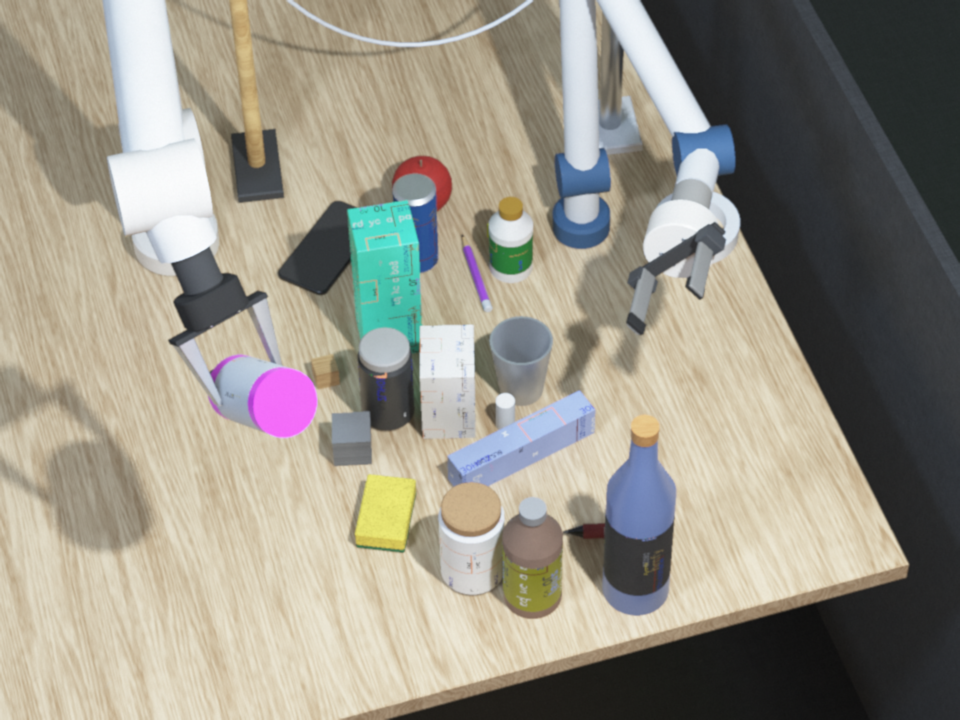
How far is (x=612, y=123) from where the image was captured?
337.3 cm

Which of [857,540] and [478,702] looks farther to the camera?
[478,702]

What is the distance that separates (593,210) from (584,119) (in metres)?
0.148

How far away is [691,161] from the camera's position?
2.896 meters

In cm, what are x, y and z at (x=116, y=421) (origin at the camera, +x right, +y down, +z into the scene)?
(-43.6, 7.4, 310.8)

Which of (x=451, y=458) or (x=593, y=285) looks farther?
(x=593, y=285)

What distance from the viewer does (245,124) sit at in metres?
3.292

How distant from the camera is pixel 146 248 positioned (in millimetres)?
3236

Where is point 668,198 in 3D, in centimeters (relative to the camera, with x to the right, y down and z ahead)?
(24.0, -20.5, 329.2)

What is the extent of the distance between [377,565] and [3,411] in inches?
20.11

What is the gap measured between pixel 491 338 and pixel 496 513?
0.282 metres

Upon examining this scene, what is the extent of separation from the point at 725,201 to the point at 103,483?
0.864 m

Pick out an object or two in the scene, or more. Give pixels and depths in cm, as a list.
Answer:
- bottle (532,561): 283.2 cm
- sponge (385,513): 298.1 cm

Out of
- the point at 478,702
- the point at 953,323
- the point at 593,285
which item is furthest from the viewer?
the point at 478,702

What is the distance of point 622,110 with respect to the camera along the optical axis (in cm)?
340.5

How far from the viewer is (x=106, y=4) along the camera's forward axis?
2695 mm

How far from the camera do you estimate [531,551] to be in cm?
282.7

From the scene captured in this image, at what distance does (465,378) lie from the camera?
2.996 meters
